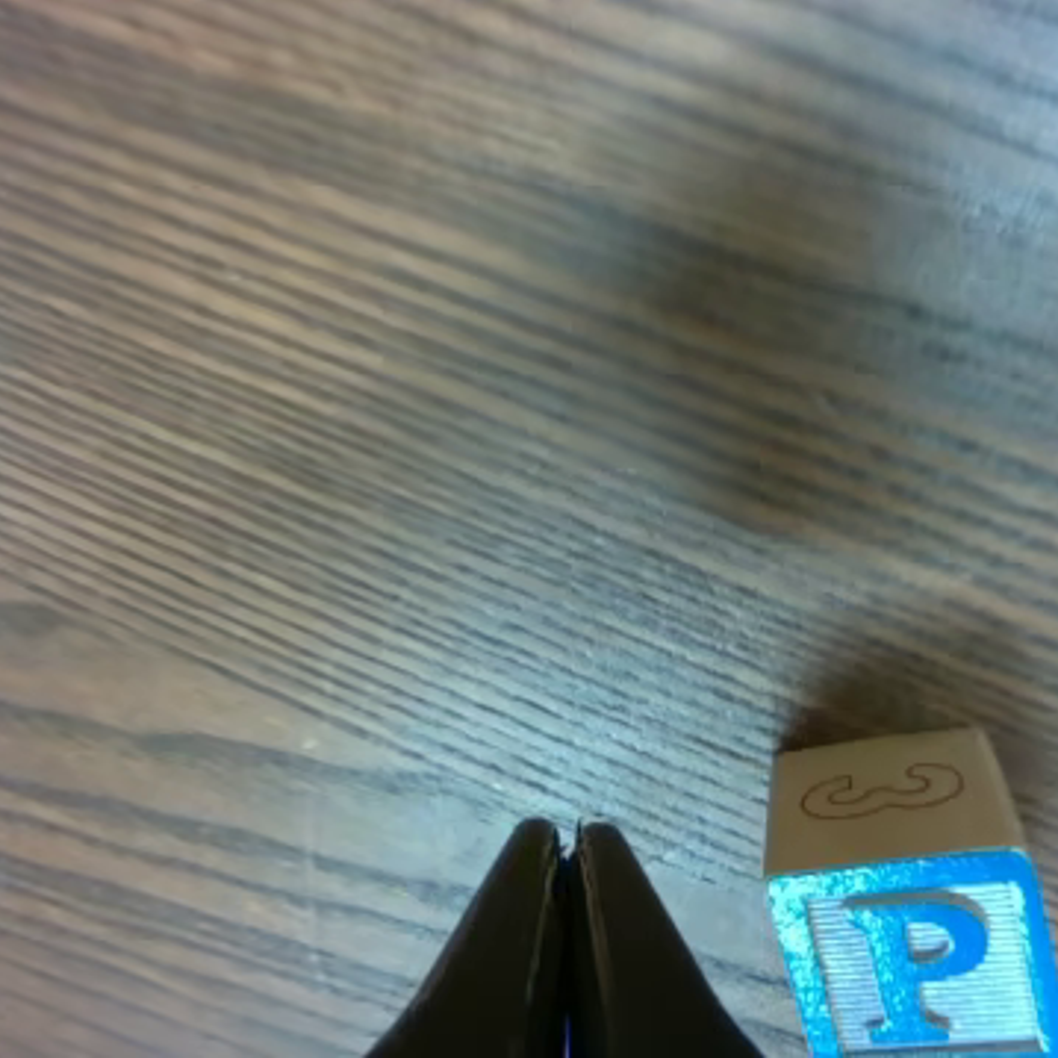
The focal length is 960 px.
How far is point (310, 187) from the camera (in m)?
0.135
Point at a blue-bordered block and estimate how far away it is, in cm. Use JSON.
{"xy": [915, 935], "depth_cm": 10.3}
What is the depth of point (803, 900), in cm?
10.5
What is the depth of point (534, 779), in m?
0.150
